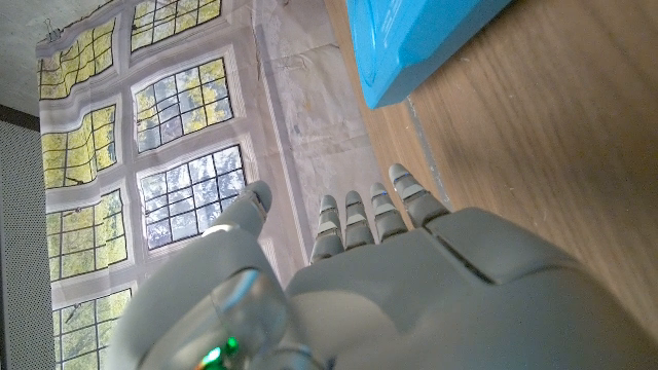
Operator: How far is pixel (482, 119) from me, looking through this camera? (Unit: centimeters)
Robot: That's 15.2 centimeters.
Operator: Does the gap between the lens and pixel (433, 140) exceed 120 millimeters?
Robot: yes
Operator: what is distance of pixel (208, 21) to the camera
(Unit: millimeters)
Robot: It's roughly 618 millimeters from the lens.
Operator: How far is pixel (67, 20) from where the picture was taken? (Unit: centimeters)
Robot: 75.7 centimeters, roughly.
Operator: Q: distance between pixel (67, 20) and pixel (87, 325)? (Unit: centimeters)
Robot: Roughly 88.7 centimeters.
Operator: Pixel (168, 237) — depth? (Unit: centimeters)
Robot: 53.2 centimeters.
